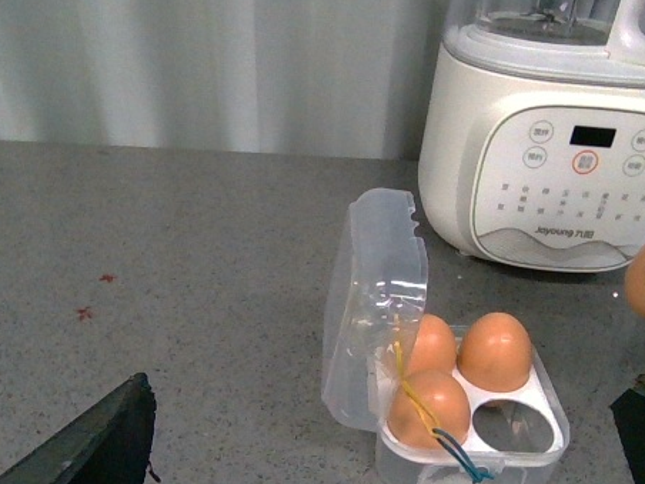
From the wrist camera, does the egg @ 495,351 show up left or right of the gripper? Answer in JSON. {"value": "right"}
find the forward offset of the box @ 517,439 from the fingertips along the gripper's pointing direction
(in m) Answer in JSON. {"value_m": 0.135}
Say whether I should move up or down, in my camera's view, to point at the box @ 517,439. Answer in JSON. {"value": "down"}
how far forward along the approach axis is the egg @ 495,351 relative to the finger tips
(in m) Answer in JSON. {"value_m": 0.170}
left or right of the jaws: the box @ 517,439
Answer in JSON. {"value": "right"}
